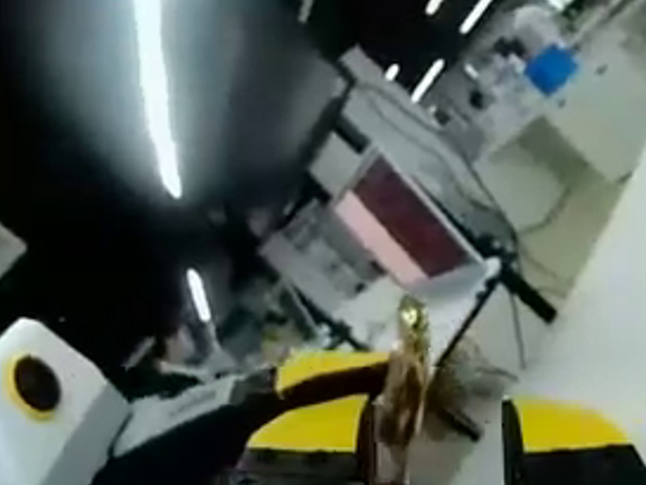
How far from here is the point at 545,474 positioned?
7.5 cm

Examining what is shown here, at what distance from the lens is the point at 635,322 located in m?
0.491

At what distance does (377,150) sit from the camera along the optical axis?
2.298 ft

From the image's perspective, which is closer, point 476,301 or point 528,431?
point 528,431

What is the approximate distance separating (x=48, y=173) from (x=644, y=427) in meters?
3.215

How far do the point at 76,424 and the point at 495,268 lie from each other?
24.02 inches

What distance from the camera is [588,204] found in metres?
3.013

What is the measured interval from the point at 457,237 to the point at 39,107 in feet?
8.485

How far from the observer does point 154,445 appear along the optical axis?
0.631 ft

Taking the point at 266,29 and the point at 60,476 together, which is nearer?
the point at 60,476

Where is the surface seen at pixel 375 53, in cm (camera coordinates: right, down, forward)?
(51.0, -201.3, 507.3)

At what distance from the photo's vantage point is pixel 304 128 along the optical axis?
26.93 inches

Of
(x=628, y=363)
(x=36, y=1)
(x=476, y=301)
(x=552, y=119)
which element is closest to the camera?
(x=628, y=363)

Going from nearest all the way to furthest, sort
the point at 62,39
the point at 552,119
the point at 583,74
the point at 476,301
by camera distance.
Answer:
1. the point at 476,301
2. the point at 62,39
3. the point at 583,74
4. the point at 552,119

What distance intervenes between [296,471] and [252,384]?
11.7 cm

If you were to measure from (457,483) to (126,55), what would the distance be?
8.784ft

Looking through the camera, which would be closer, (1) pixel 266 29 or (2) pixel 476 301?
(1) pixel 266 29

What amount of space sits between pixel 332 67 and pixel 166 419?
45.0cm

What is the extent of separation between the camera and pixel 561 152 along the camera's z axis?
3221 millimetres

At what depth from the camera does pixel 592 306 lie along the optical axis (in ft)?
2.020

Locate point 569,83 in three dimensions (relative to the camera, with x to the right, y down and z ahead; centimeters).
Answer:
(145.9, -94.8, 264.2)

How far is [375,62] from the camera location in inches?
202.01

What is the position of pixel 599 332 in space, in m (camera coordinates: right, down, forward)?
(0.338, 0.122, 0.553)
